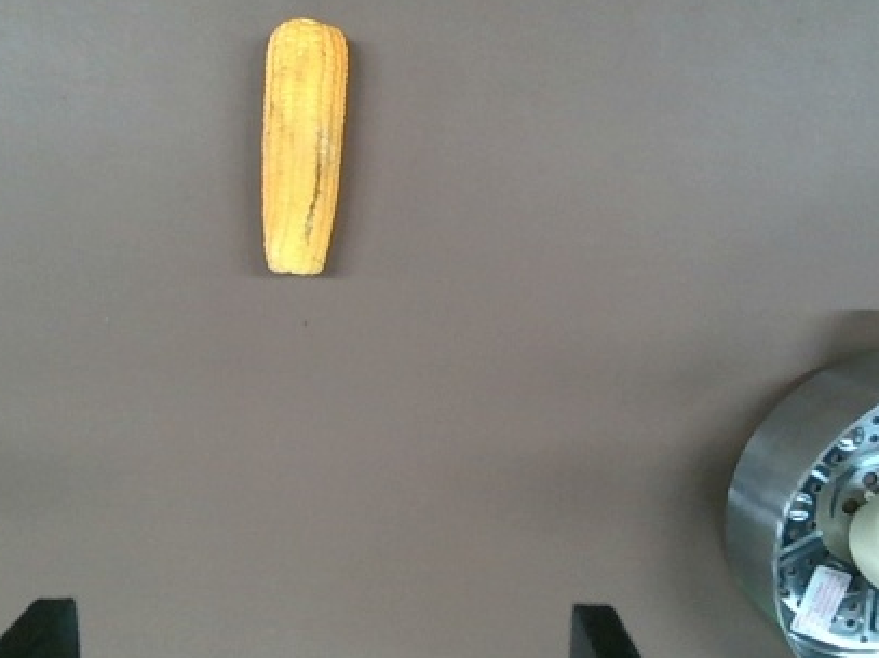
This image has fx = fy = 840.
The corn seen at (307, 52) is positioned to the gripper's left.
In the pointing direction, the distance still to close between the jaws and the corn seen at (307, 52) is 13.9 inches.
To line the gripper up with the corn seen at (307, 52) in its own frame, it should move 1.3 inches left and 7.0 inches up.
